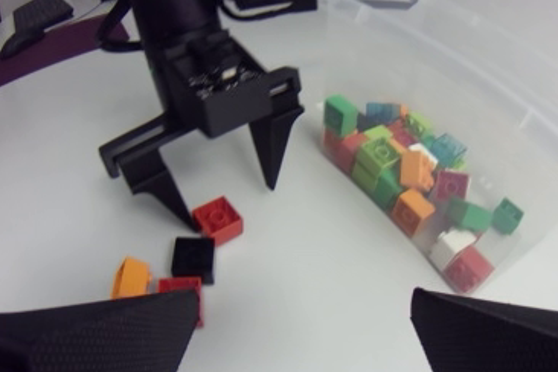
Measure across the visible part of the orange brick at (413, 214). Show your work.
Real size: about 3.4 cm
Edge pixels: (397, 198), (424, 225)
Size in pixels = sqrt((424 - 397)^2 + (225 - 198)^2) = 38 px
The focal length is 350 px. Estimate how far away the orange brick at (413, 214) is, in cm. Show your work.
Depth = focal length * real size / size in pixels = 350 * 3.4 / 38 = 31.3 cm
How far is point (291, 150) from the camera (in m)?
0.378
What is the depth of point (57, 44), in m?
0.523
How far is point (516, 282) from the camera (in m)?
0.301
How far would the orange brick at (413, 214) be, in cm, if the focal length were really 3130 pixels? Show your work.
Depth = focal length * real size / size in pixels = 3130 * 3.4 / 38 = 280.1 cm
